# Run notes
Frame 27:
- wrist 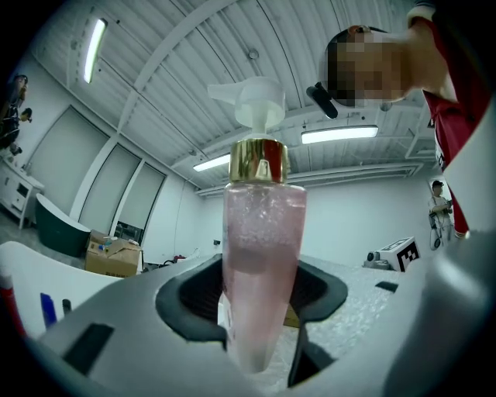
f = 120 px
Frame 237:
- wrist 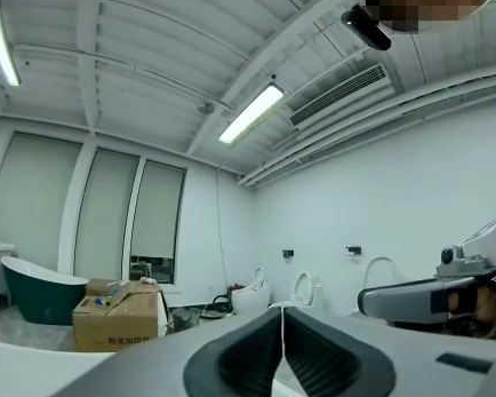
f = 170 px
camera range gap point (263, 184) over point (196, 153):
0.6 m
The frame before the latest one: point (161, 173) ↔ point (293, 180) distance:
3.7 m
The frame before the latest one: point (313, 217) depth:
2.4 m
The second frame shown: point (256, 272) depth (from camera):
2.8 m
